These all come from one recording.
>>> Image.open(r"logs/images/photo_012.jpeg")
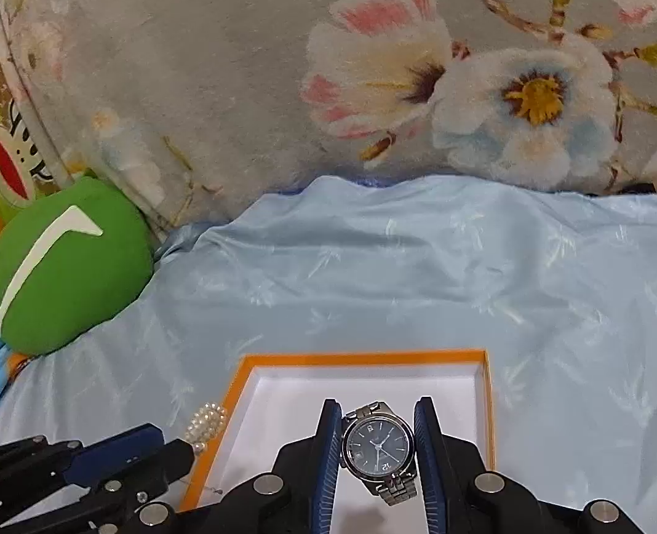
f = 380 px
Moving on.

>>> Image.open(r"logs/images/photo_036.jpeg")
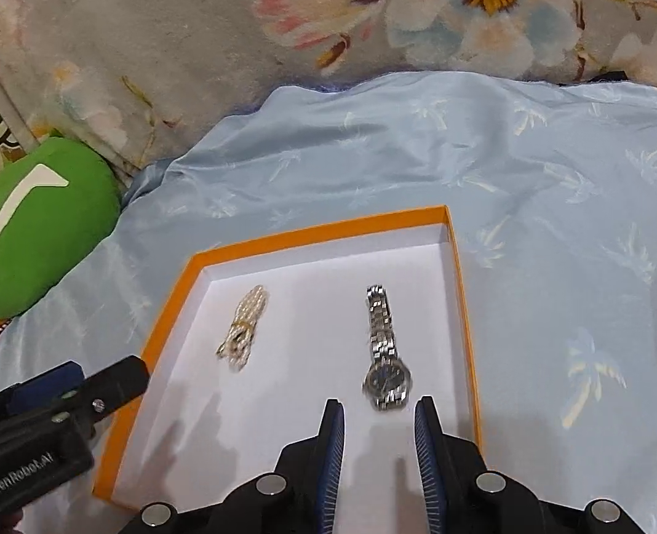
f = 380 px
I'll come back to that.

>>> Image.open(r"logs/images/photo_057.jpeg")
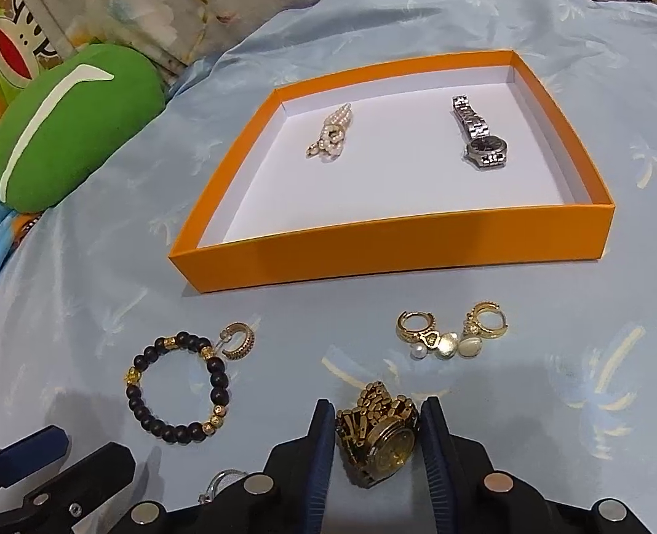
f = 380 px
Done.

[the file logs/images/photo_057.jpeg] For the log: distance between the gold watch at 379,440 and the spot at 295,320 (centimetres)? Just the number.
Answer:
7.5
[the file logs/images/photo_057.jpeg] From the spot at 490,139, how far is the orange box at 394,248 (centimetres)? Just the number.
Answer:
10.7
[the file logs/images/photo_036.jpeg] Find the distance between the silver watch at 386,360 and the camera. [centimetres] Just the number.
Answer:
19.7
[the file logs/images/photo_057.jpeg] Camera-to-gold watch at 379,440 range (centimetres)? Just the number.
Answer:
10.8
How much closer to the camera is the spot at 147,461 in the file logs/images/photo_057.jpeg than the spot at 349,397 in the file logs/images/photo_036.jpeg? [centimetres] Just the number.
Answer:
4.9
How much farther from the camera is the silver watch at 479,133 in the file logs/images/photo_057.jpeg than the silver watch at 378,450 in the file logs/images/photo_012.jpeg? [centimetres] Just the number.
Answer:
10.8
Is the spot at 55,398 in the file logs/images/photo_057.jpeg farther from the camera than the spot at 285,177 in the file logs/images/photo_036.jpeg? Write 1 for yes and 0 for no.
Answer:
0
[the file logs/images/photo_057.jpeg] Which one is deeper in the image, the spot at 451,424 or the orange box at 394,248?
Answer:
orange box at 394,248
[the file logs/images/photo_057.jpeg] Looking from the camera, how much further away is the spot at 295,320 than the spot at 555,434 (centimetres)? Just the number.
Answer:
7.1
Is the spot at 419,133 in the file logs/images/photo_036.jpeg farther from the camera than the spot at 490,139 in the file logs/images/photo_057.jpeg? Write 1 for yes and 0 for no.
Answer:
1
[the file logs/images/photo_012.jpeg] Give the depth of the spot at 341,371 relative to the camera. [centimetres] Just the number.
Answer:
30.6
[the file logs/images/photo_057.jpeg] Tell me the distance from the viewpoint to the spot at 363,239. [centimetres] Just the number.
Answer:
15.6
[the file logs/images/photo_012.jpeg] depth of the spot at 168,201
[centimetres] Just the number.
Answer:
59.5
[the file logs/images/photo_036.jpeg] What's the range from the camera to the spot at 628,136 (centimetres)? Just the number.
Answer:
25.4
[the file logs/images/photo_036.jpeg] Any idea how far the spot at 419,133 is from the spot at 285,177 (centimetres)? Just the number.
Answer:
15.0
